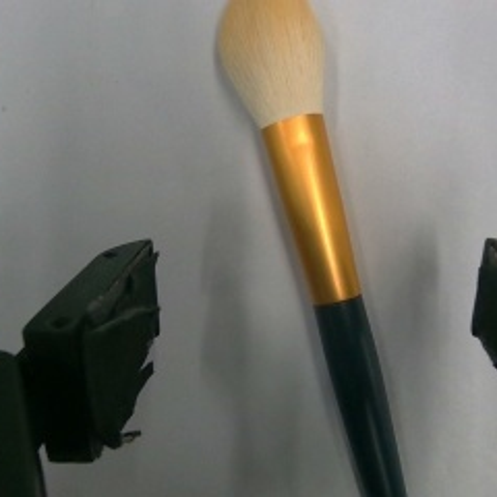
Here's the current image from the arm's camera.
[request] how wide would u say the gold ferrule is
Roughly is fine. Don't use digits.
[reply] fourteen millimetres
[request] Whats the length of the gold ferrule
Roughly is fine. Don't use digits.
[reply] forty-seven millimetres
